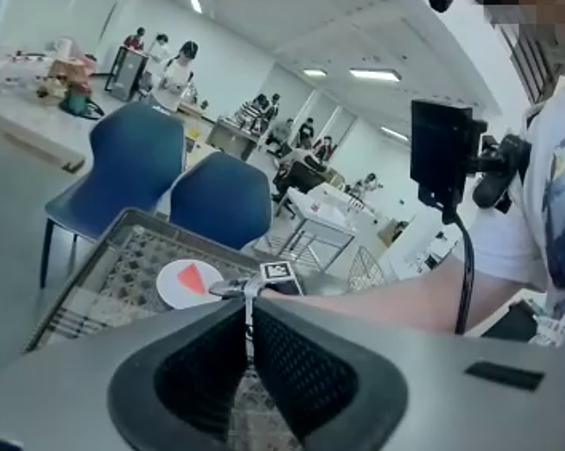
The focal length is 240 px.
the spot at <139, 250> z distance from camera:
53 centimeters
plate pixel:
<182, 286>
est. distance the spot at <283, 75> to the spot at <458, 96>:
347 centimeters
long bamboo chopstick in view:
N
